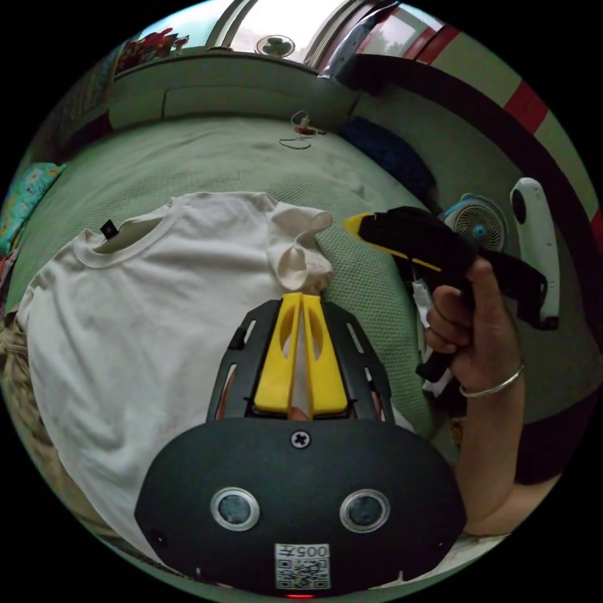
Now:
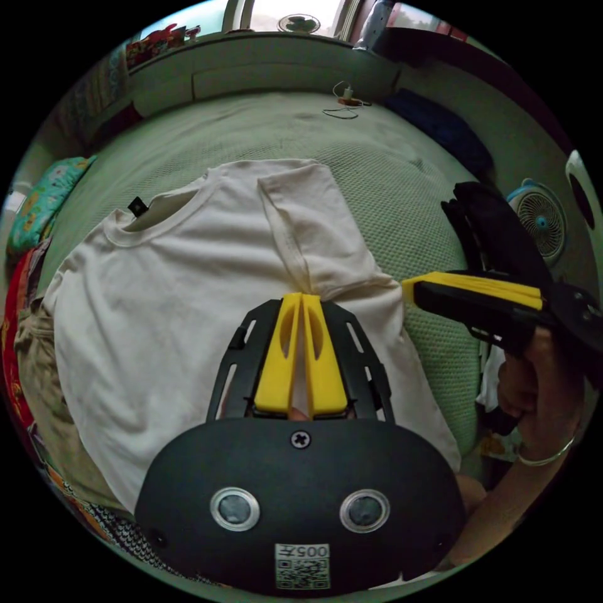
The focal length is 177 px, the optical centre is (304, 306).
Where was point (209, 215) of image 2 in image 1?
[173, 241]
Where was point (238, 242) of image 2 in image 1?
[200, 267]
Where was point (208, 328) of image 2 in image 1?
[177, 343]
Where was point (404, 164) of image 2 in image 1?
[346, 194]
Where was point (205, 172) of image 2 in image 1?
[169, 200]
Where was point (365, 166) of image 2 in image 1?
[310, 197]
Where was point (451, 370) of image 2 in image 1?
[393, 365]
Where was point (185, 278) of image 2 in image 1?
[154, 299]
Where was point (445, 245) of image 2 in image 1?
[379, 263]
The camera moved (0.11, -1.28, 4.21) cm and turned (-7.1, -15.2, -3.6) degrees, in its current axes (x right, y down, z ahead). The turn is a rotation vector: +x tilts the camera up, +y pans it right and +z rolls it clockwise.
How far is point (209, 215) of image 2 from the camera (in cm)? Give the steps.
Match in image 1: (173, 241)
Lens distortion: too large to triangulate
Depth by eye ≈ 20.8 cm
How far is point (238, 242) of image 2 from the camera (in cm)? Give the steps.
Match in image 1: (200, 267)
Lens distortion: too large to triangulate
Depth by eye ≈ 20.6 cm
